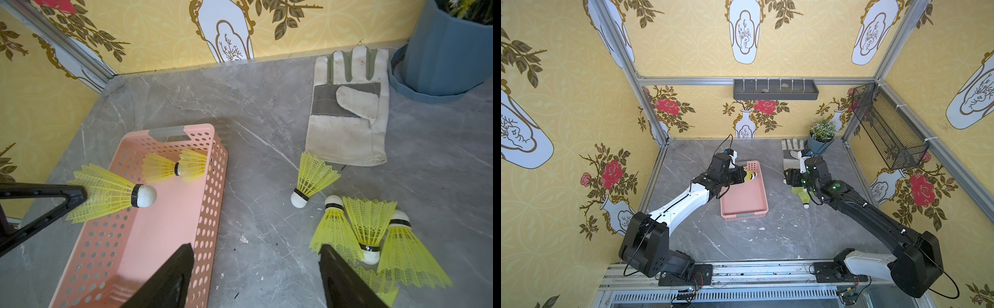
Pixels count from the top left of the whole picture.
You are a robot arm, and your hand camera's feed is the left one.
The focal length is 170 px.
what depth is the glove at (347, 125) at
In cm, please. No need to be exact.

Approx. 32 centimeters.

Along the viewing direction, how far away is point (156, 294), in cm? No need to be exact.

Approx. 6 centimeters.

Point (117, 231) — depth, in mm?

Approx. 331 millimeters.

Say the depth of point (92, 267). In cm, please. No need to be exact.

Approx. 29 centimeters.

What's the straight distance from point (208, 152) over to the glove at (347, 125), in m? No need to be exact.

Approx. 0.25 meters.

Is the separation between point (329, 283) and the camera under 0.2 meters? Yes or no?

Yes.

